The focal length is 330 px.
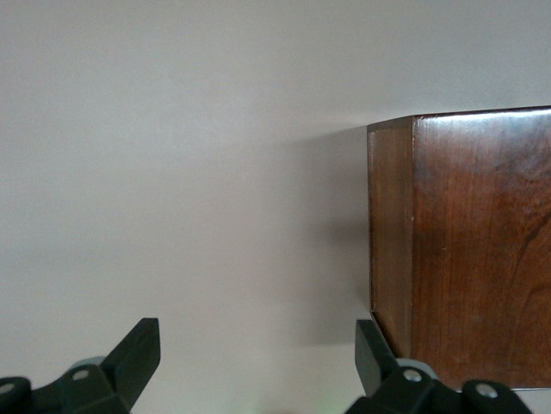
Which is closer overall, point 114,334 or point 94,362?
point 94,362

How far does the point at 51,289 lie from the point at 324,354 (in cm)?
54.2

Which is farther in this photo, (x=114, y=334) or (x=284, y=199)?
(x=114, y=334)

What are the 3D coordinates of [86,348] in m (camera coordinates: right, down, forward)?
(-0.383, 0.275, 0.660)

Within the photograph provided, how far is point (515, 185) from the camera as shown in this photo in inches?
14.47

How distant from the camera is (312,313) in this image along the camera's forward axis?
0.633 metres

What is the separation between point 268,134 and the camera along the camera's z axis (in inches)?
22.48

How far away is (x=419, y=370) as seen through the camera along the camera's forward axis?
126 millimetres

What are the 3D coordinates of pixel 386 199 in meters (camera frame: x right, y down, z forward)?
(0.156, -0.016, 0.483)

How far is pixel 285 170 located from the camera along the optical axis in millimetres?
582

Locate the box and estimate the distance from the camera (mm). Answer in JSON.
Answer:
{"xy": [473, 250], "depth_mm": 383}

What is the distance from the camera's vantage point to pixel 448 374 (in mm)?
416

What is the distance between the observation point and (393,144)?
1.428ft

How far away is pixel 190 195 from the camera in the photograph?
59.5 centimetres

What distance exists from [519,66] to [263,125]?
16.88 inches

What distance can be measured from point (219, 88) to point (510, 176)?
17.25 inches

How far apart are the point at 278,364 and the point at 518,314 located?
427 mm
